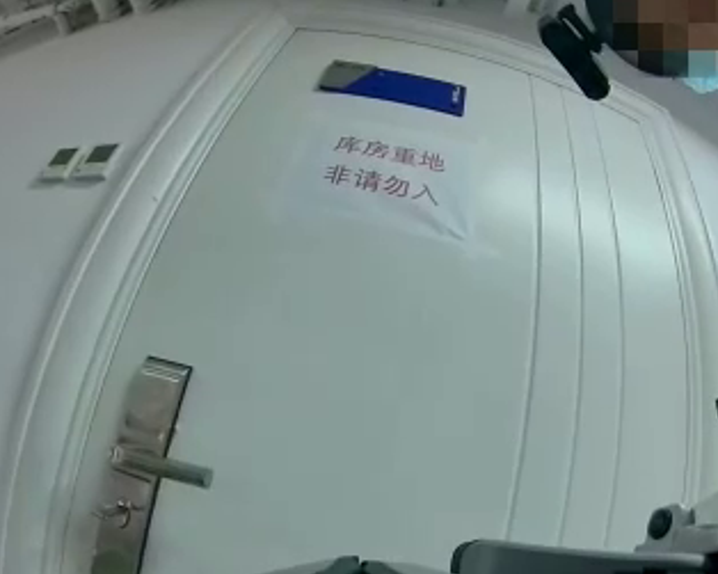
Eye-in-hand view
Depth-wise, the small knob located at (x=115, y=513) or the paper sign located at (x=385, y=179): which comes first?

The small knob.

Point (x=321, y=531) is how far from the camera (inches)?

12.0 in.

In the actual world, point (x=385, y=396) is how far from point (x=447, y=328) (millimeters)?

118 mm.

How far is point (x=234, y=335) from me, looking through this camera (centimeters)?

41.4 cm.

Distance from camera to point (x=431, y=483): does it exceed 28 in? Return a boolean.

False

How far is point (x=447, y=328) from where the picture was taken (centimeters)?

42.5 cm.

